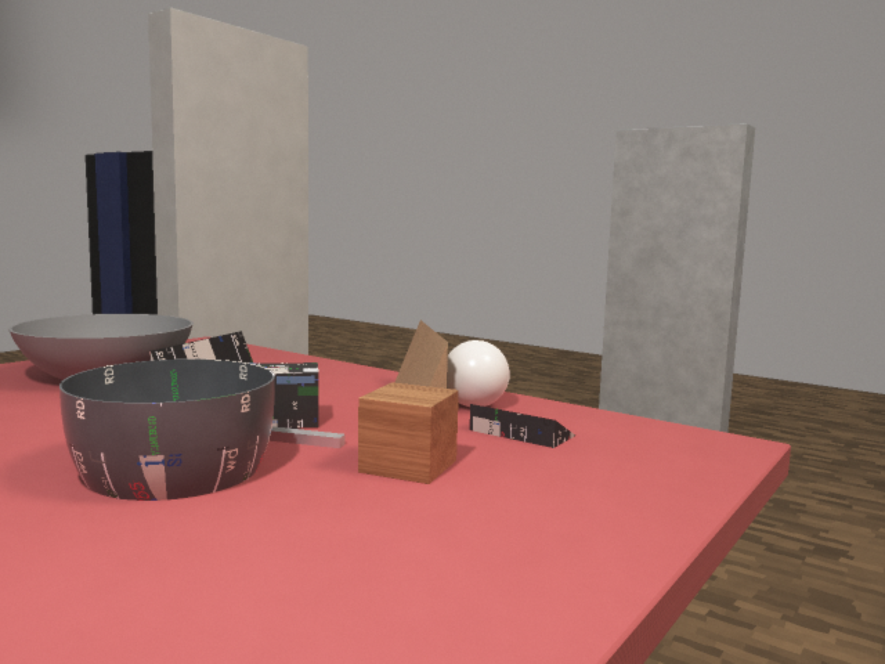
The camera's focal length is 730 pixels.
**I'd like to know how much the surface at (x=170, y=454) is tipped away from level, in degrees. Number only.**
82

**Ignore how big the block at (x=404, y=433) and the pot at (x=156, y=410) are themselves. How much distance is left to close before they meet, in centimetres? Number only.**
6.1

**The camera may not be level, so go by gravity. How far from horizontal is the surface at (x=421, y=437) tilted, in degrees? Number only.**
90

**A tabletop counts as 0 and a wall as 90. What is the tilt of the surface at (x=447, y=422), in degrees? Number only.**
90

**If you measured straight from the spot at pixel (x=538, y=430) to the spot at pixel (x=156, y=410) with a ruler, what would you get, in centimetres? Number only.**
30.4

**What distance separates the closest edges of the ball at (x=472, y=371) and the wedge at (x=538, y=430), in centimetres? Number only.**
2.6

